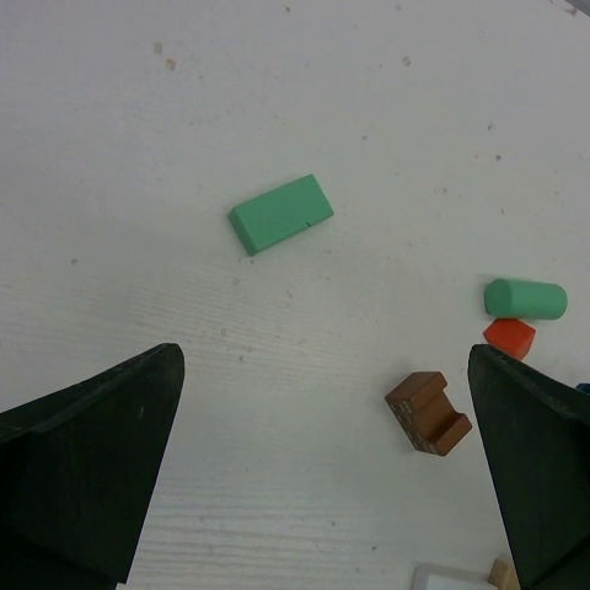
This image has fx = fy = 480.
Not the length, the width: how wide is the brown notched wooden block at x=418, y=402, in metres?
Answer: 0.036 metres.
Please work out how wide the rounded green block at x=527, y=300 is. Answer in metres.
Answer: 0.027 metres.
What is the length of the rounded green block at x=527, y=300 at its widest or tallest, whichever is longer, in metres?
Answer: 0.066 metres.
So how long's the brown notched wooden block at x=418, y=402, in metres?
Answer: 0.052 metres.
